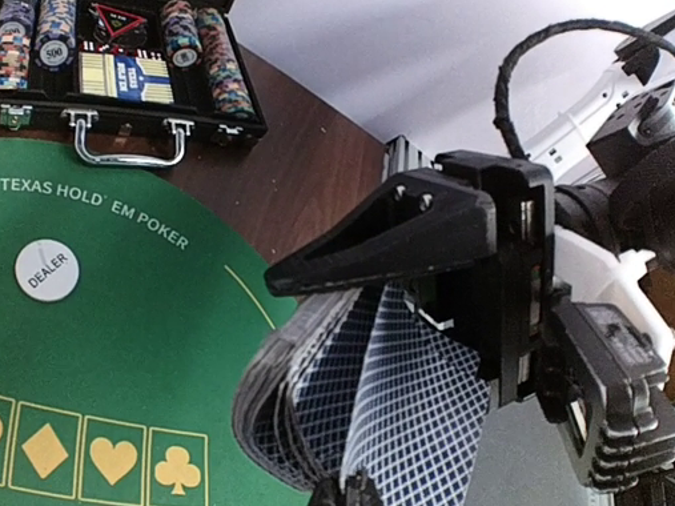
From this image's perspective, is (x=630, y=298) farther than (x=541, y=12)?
No

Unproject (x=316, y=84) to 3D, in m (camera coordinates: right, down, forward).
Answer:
(-0.032, -0.251, 0.636)

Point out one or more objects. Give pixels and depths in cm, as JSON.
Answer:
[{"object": "white dealer button", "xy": [47, 268], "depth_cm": 26.9}]

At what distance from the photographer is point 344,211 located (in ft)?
1.698

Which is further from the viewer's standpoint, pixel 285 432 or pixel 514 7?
pixel 514 7

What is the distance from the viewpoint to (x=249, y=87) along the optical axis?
46.0cm

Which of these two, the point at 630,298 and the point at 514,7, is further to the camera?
the point at 514,7

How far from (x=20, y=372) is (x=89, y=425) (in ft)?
0.186

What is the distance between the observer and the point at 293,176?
1.611 feet

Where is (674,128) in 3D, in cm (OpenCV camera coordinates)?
(18.8, -7.1, 19.6)

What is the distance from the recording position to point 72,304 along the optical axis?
0.274 m

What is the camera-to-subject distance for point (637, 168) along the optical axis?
6.59 inches

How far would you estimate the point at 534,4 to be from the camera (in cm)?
52.7

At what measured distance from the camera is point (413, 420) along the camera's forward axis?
128 millimetres

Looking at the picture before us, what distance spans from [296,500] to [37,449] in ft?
0.621

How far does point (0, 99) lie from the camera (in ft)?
0.877

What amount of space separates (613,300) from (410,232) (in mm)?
68

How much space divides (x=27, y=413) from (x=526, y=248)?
287 millimetres
